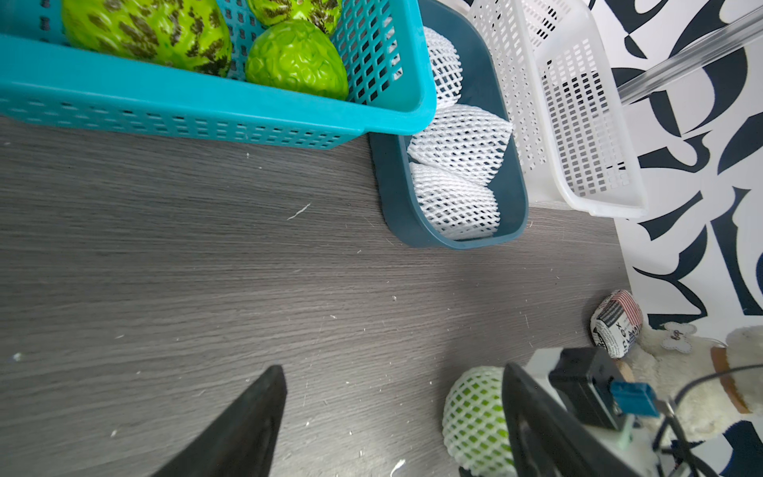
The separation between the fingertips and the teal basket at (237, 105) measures 11.9 cm.
